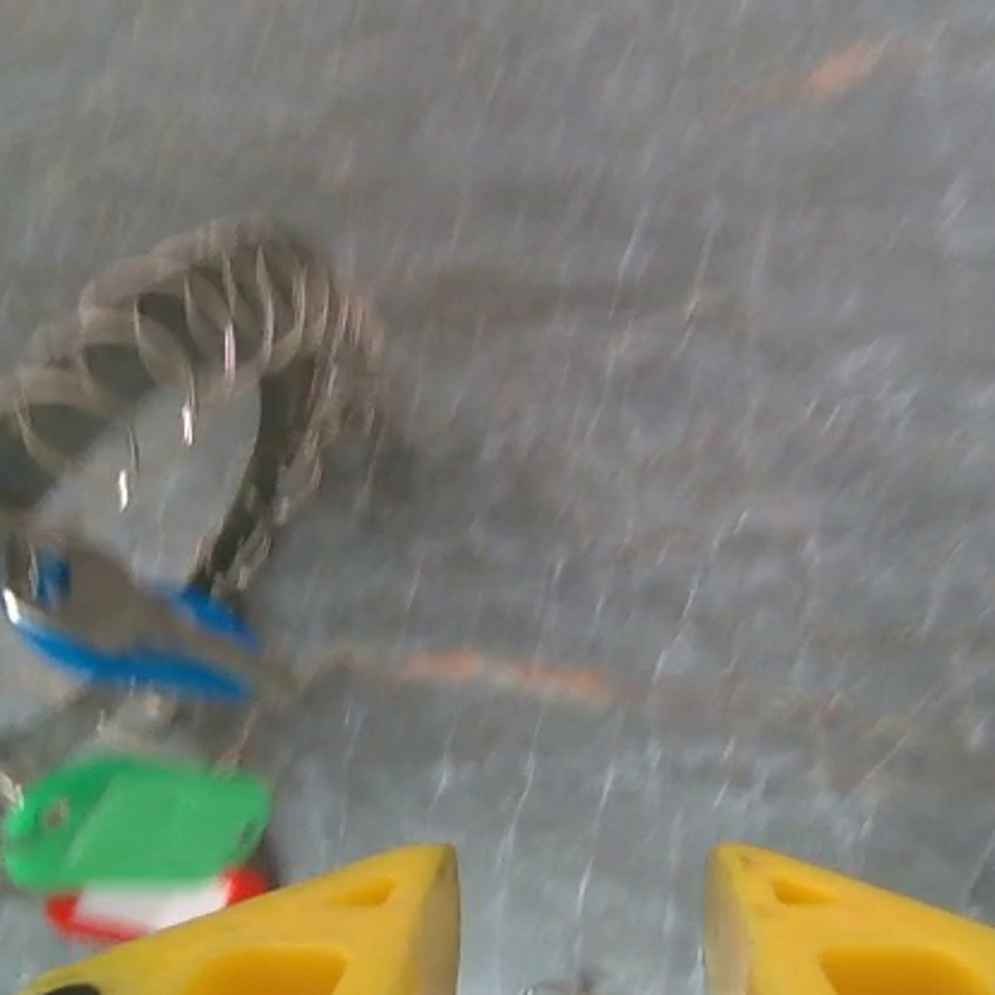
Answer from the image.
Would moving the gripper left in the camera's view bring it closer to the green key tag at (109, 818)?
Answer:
Yes
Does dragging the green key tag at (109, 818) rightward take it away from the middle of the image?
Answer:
No
